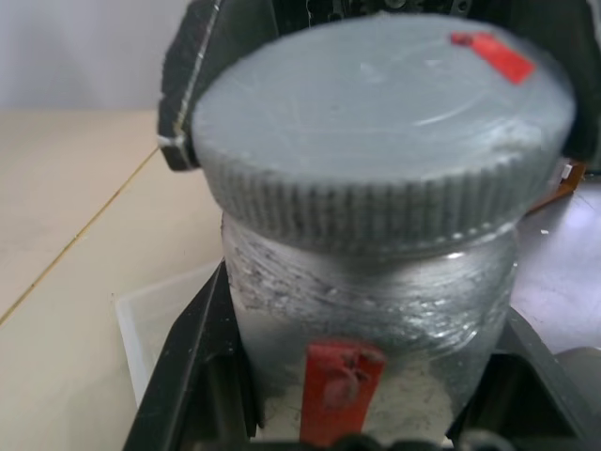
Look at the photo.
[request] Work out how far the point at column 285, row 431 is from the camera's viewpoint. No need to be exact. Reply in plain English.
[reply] The point at column 285, row 431 has a depth from the camera of 7 centimetres.
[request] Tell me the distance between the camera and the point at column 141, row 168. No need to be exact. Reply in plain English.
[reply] The z-distance from the camera to the point at column 141, row 168 is 48 centimetres.
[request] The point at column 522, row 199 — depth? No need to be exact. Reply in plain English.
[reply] The distance from the camera to the point at column 522, row 199 is 5 centimetres.
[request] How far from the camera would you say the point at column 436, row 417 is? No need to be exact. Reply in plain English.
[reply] As far as I can tell, the point at column 436, row 417 is 6 centimetres from the camera.
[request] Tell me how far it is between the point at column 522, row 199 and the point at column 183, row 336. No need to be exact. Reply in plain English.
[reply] Measured point to point, the point at column 522, row 199 and the point at column 183, row 336 are 6 centimetres apart.
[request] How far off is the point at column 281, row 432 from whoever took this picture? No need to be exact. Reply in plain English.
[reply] Along the camera's viewing axis, the point at column 281, row 432 is 7 centimetres out.
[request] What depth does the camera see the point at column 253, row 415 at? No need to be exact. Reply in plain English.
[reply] The range from the camera to the point at column 253, row 415 is 7 centimetres.
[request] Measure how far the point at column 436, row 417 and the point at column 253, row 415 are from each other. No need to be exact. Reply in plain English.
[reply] As the crow flies, the point at column 436, row 417 to the point at column 253, row 415 is 3 centimetres.
